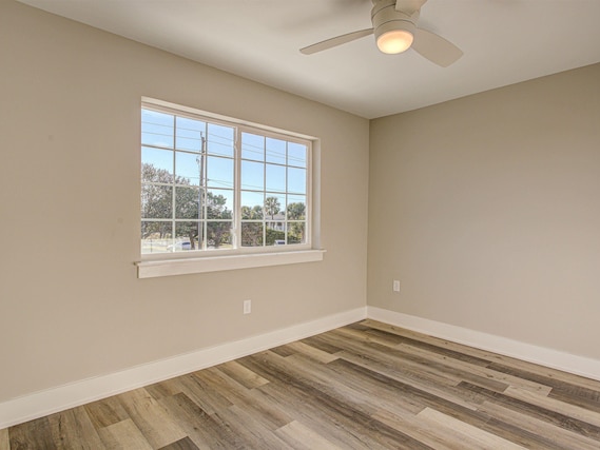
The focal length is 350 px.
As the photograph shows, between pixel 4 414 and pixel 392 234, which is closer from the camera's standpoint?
pixel 4 414

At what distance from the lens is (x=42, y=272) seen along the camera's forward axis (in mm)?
2085

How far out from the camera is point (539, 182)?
2.94 m

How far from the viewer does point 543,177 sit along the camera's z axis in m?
2.92

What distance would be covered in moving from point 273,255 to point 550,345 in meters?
2.46

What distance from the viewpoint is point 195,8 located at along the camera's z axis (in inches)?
80.2

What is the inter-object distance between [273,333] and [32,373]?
180 centimetres

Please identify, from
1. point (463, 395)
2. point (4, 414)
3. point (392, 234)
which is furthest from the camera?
point (392, 234)

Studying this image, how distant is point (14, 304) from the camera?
200 centimetres

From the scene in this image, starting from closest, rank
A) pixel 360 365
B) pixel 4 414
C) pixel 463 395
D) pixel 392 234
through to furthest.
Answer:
pixel 4 414, pixel 463 395, pixel 360 365, pixel 392 234

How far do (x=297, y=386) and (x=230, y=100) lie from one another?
91.0 inches

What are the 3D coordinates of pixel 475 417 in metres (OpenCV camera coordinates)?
(1.06, 1.17, 2.11)

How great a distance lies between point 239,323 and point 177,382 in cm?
68

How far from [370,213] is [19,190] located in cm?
332

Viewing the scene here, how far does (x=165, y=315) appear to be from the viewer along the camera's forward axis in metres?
2.57

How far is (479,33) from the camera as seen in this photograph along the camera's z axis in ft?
7.38

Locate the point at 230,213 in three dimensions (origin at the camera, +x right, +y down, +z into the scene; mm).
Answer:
(-609, -102, 3046)

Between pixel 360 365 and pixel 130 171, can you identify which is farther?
pixel 360 365

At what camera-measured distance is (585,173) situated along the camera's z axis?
107 inches

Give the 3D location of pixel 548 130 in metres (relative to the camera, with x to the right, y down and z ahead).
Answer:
(2.08, -0.79, 2.90)

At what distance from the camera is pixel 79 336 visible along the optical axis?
7.26 ft

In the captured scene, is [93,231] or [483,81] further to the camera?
[483,81]

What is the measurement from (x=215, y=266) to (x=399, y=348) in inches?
73.2
